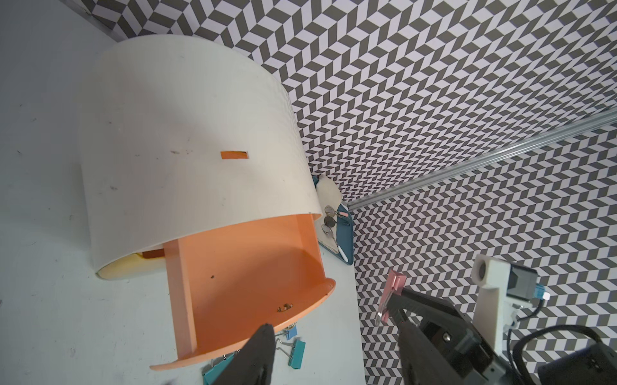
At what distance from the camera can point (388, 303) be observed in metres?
0.236

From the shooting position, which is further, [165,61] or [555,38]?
[555,38]

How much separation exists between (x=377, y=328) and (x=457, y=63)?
32.61 inches

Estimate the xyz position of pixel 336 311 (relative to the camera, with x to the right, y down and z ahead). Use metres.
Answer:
(0.042, 0.327, 0.697)

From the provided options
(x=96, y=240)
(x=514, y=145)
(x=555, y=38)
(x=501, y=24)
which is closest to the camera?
(x=96, y=240)

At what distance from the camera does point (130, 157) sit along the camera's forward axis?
17.3cm

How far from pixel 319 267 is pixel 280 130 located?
7.57 inches

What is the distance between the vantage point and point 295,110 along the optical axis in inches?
21.08

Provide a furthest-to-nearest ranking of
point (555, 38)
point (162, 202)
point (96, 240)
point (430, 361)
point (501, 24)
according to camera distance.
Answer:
point (555, 38) → point (501, 24) → point (96, 240) → point (162, 202) → point (430, 361)

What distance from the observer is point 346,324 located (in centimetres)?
72.2

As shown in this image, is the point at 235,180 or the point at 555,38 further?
the point at 555,38

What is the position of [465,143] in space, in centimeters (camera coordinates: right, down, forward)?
(45.9, -18.3, 69.8)

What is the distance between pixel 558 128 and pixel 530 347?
619 millimetres

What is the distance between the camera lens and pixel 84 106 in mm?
193

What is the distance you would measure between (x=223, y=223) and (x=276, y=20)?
36.7cm

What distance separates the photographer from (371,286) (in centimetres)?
89.1

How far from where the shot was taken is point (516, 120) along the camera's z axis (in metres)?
0.623

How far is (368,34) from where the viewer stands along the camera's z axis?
0.401m

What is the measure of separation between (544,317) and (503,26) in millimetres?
700

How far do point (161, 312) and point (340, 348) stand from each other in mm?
525

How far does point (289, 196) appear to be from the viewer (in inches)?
8.78

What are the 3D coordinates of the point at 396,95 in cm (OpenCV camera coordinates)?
(17.8, -24.4, 52.3)

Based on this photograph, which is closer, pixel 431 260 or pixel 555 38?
pixel 555 38
